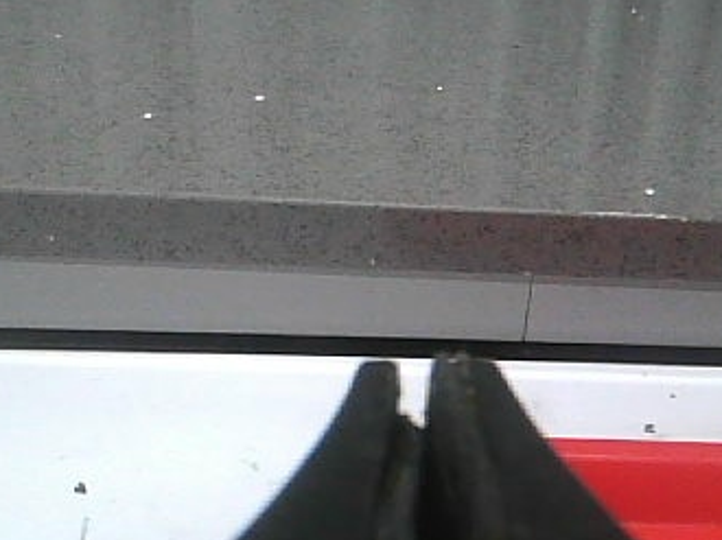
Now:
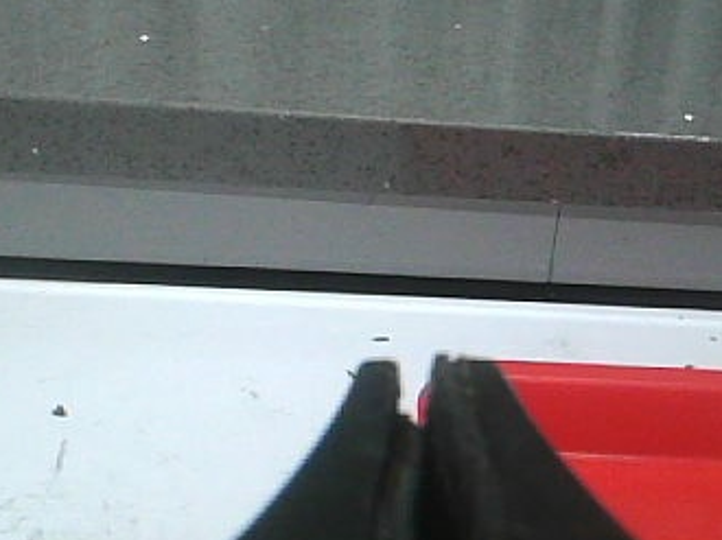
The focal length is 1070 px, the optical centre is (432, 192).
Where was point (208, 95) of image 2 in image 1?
[208, 181]
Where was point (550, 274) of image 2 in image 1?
[525, 334]
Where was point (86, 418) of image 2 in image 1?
[104, 495]
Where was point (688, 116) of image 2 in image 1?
[649, 190]
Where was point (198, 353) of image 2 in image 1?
[203, 424]
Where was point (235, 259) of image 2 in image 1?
[235, 327]
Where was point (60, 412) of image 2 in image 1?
[81, 489]
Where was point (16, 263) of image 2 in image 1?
[35, 335]
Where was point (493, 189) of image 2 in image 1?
[470, 263]
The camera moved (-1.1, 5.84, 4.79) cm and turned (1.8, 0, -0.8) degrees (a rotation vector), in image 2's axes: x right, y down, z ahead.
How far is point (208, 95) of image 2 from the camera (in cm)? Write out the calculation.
Same point in image 1: (208, 181)
Lens distortion: small
With the camera's turn undone = (208, 181) rotated by (-1.8, 0, 0.8) degrees = (208, 211)
Parallax in y = 211 − 95 = 116 px
Pixels from centre = 211 − 192 = 19 px
Depth = (focal length × move down − pixels from centre × move ahead) / parallax = (1070 × 5.84 − 19 × 4.79) / 116 = (6248.8 − 91.01) / 116 = 6157.79 / 116 = 53.1 cm
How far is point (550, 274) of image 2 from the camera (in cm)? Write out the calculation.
Same point in image 1: (525, 334)
Lens distortion: small
With the camera's turn undone = (525, 334) rotated by (-1.8, 0, 0.8) degrees = (523, 370)
Parallax in y = 370 − 274 = 96 px
Pixels from centre = 370 − 192 = 178 px
Depth = (focal length × move down − pixels from centre × move ahead) / parallax = (1070 × 5.84 − 178 × 4.79) / 96 = (6248.8 − 852.62) / 96 = 5396.18 / 96 = 56.2 cm
